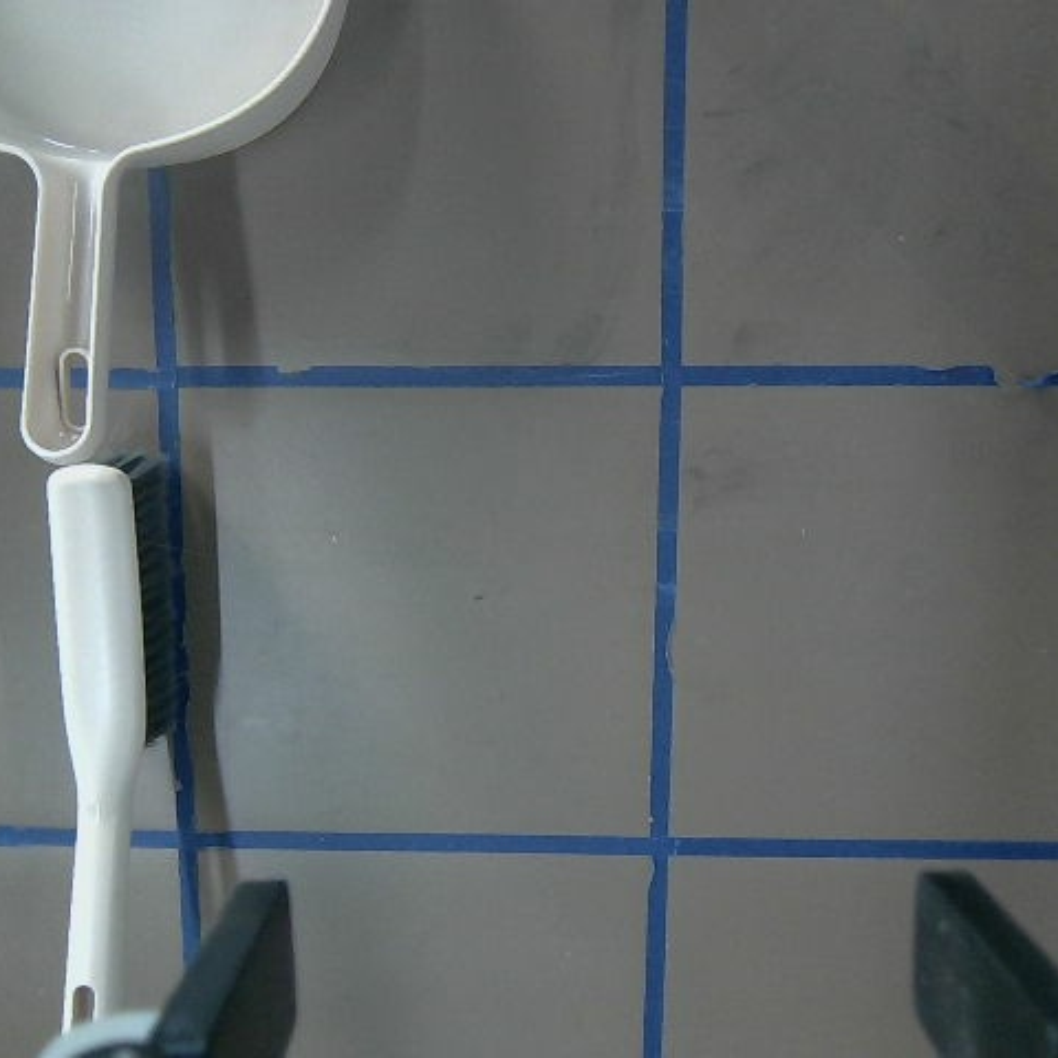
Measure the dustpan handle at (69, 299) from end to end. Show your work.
Real size ≈ 13.2 cm
Endpoints: (62, 464), (76, 162)
Apparent size = √((76 - 62)² + (464 - 162)²) = 302 px
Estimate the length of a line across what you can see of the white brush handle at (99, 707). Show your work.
Real size ≈ 24.6 cm
Endpoints: (92, 465), (109, 1012)
Apparent size = √((109 - 92)² + (1012 - 465)²) = 547 px
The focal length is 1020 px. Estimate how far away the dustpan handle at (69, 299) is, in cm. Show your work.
Distance = focal length · real size / apparent size = 1020 · 13.2 / 302 = 44.6 cm
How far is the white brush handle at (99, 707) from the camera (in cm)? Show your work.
Distance = focal length · real size / apparent size = 1020 · 24.6 / 547 = 45.9 cm
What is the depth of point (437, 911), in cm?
53.3
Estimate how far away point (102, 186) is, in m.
0.44
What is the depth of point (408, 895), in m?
0.53
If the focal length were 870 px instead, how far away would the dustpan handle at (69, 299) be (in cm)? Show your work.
Distance = focal length · real size / apparent size = 870 · 13.2 / 302 = 38.0 cm
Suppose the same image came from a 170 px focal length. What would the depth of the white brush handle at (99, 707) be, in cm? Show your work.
Distance = focal length · real size / apparent size = 170 · 24.6 / 547 = 7.6 cm
